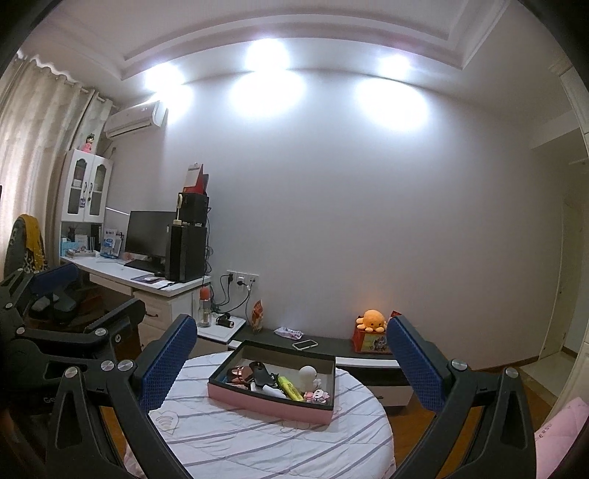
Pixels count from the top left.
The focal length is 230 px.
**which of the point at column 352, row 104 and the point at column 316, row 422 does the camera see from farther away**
point at column 352, row 104

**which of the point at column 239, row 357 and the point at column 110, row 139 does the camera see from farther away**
point at column 110, row 139

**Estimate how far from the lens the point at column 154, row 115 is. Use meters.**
1.54

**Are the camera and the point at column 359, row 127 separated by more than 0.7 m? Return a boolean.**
True

